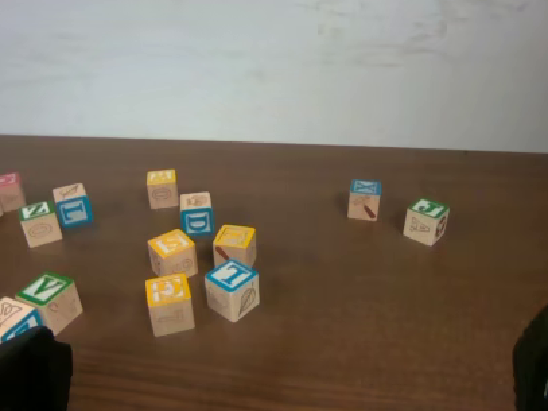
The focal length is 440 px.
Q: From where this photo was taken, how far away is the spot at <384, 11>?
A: approx. 20.7 inches
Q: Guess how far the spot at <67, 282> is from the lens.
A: approx. 12.9 inches
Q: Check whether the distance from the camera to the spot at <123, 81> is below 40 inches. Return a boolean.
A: true
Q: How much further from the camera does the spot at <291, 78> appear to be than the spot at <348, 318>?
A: approx. 9.6 inches
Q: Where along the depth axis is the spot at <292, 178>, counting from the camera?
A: approx. 21.2 inches
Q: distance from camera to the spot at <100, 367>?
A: approx. 11.8 inches
